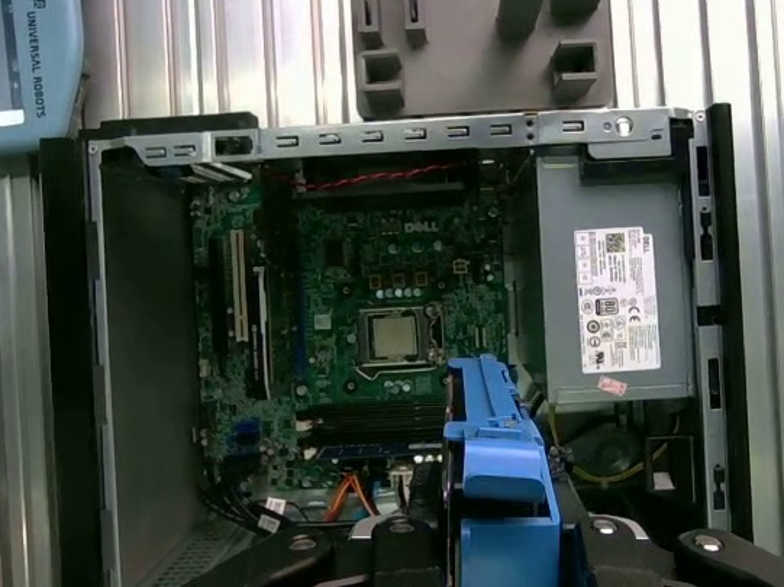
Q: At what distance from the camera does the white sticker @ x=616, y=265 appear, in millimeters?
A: From the lens, the white sticker @ x=616, y=265 is about 309 mm away.
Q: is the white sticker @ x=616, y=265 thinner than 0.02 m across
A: No.
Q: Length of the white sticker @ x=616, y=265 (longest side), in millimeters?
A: End to end, the white sticker @ x=616, y=265 spans about 77 mm.
